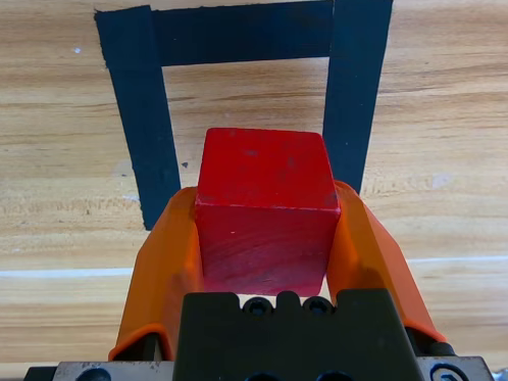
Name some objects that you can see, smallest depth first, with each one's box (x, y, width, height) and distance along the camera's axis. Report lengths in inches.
black tape: [153, 0, 181, 66], 5.6 in
black tape: [95, 6, 86, 224], 5.7 in

